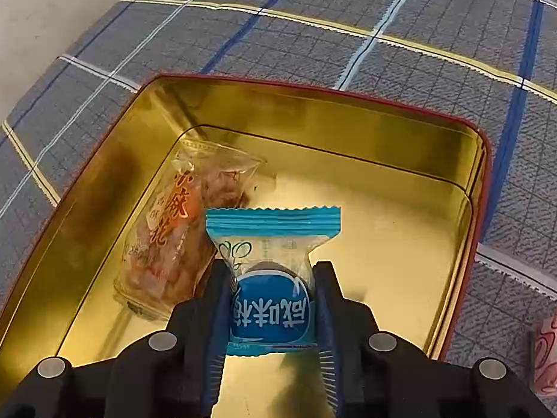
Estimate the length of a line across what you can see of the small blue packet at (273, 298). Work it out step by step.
Real span ≈ 4.5 cm
Edges: (272, 209), (275, 352)
Apparent span = sqrt((275 - 272)^2 + (352 - 209)^2) = 143 px
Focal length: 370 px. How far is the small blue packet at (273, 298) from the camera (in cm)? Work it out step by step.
Distance from the camera = focal length * real span / apparent span = 370 * 4.5 / 143 = 11.6 cm
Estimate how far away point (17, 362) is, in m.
0.15
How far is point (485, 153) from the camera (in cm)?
11.3
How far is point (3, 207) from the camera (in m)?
0.27
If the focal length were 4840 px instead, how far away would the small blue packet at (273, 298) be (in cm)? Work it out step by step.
Distance from the camera = focal length * real span / apparent span = 4840 * 4.5 / 143 = 152.3 cm
